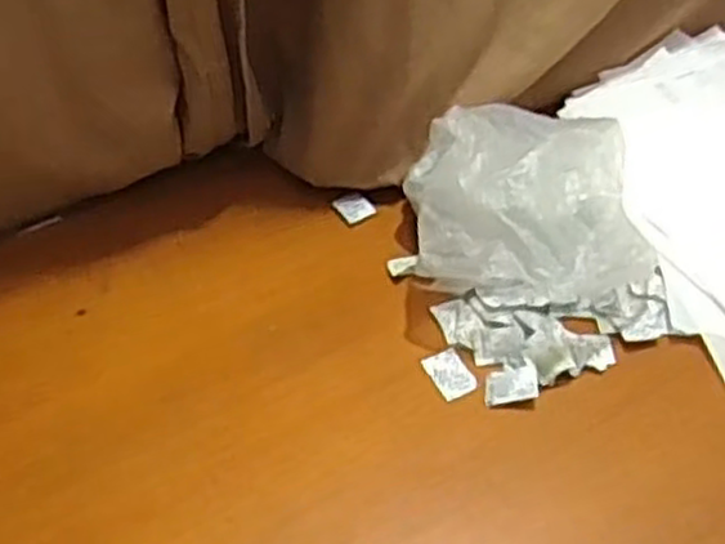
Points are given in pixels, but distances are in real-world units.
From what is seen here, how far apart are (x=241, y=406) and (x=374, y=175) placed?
0.245 meters

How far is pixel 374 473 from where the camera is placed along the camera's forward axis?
0.658m

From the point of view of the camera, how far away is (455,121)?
2.481 feet

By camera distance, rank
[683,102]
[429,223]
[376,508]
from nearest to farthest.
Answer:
1. [376,508]
2. [429,223]
3. [683,102]

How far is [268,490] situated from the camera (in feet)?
2.139

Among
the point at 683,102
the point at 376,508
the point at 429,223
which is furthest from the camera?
the point at 683,102

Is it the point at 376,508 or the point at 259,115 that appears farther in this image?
the point at 259,115

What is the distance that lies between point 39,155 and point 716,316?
56.2 centimetres

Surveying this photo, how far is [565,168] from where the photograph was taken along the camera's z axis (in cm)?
70.5

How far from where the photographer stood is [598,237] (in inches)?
26.93

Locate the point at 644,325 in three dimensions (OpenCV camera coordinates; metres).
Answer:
(0.224, 0.042, 0.740)

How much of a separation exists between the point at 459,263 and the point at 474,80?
0.197 m

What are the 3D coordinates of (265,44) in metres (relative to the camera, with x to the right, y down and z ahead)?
(-0.086, -0.202, 0.808)

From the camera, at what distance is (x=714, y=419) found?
27.38 inches

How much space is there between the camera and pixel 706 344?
2.396ft

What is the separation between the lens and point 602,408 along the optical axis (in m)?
0.705

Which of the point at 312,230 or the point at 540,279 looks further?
the point at 312,230

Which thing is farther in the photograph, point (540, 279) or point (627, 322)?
point (627, 322)

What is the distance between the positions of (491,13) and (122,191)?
1.224ft

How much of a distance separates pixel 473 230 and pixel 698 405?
215 mm

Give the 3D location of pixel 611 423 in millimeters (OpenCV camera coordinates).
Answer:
(186, 113, 697)

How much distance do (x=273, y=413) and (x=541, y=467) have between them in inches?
7.87

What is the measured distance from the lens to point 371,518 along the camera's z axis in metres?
0.637
